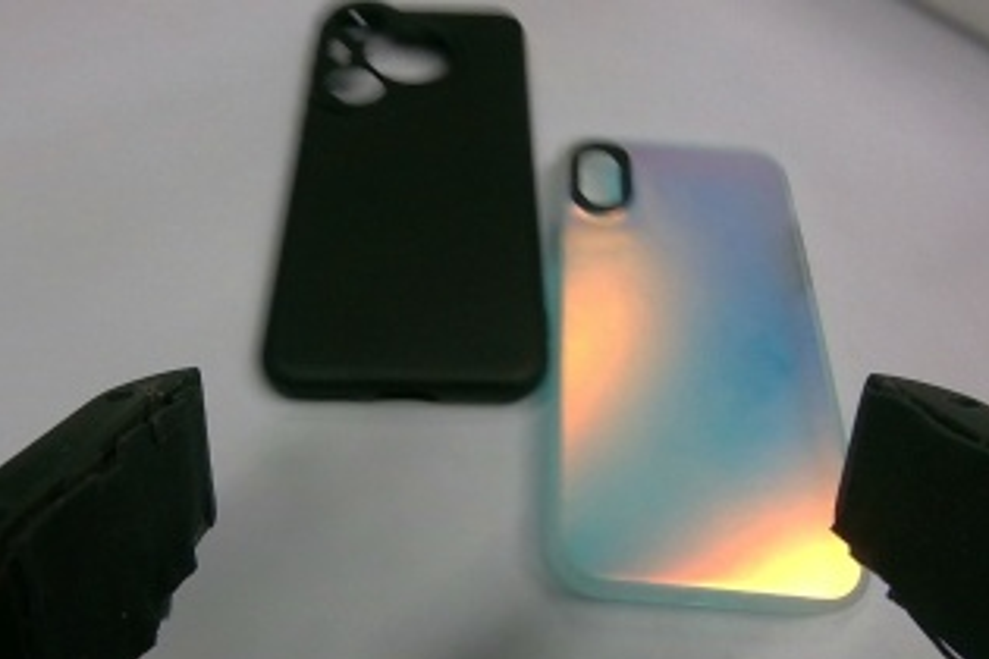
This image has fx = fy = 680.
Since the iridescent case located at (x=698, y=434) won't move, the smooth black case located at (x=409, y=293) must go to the right in the image to meet it.
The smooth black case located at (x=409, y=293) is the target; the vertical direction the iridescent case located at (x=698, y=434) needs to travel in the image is up.
